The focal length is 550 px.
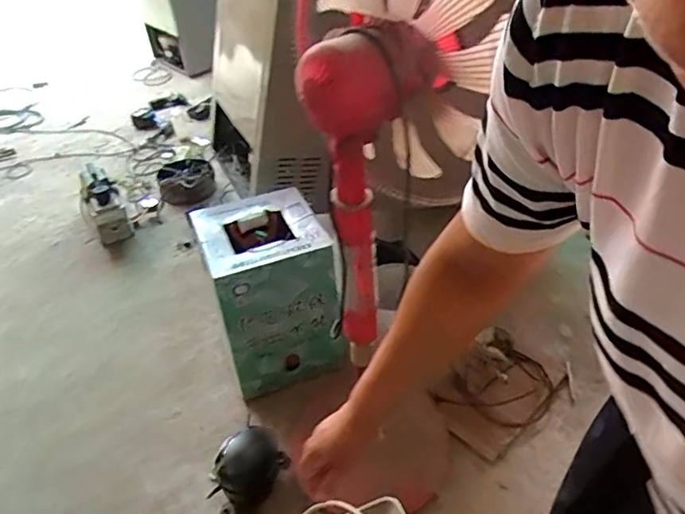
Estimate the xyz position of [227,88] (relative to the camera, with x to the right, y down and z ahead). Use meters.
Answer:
(-0.434, -0.633, 2.054)

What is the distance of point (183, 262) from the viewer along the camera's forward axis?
200.9 cm

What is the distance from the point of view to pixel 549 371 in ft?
5.039

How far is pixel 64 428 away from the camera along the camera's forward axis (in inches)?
58.02

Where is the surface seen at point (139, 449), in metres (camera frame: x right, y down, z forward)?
(-0.532, 0.505, 1.430)

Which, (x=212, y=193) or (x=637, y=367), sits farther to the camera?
(x=212, y=193)

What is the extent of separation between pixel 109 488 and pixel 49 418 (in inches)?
11.72

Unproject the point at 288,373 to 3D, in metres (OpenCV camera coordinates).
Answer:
(-0.150, 0.322, 1.509)

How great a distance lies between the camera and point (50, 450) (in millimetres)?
1410

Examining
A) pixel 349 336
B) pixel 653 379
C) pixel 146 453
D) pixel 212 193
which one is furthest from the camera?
pixel 212 193

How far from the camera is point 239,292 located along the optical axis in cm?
128.9

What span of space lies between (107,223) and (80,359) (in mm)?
526

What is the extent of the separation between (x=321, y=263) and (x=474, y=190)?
97.5 cm

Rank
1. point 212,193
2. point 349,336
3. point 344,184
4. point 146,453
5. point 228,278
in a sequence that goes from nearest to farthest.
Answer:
1. point 344,184
2. point 349,336
3. point 228,278
4. point 146,453
5. point 212,193

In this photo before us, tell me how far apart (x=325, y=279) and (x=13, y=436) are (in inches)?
36.14

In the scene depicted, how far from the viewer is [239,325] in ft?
4.413

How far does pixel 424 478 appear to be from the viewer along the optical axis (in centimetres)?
129.2

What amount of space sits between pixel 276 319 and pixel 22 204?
1.459 meters

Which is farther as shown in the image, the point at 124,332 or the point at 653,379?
the point at 124,332

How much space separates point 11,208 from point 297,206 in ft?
4.540

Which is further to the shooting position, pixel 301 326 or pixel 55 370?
pixel 55 370

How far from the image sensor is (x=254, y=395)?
1.514 metres

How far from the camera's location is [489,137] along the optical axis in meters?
0.354
